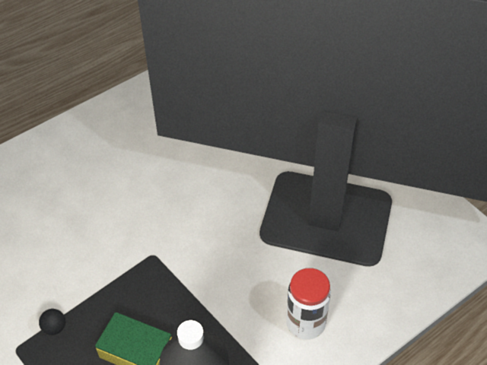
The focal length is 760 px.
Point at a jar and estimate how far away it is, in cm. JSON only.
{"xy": [307, 303], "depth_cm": 115.1}
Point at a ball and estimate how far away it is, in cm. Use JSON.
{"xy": [52, 322], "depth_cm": 122.1}
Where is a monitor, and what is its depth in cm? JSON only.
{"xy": [328, 103], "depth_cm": 116.2}
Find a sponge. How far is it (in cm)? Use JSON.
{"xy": [131, 342], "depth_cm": 119.6}
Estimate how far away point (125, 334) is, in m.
1.205
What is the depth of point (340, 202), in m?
1.297
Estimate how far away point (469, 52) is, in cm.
101.8
